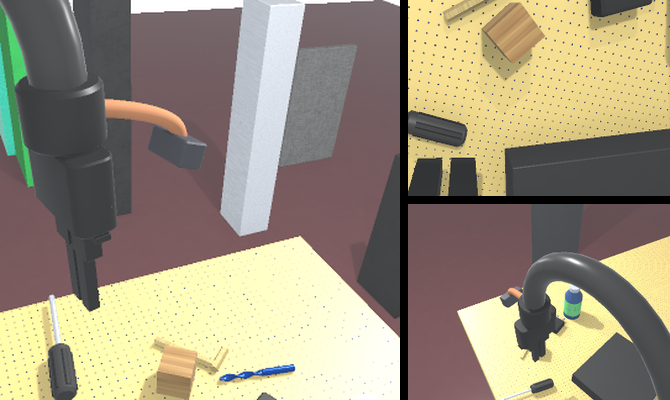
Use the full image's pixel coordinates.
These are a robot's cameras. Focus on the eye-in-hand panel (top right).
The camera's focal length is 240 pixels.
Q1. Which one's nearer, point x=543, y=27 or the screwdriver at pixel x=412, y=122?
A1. the screwdriver at pixel x=412, y=122

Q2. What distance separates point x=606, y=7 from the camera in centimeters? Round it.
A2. about 22 centimeters

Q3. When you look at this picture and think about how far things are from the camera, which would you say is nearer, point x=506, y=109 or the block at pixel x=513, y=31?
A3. the block at pixel x=513, y=31

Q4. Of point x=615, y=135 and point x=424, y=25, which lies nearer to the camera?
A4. point x=424, y=25

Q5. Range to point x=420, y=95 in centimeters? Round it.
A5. about 21 centimeters

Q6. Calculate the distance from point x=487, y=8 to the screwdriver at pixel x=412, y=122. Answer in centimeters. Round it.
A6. about 12 centimeters

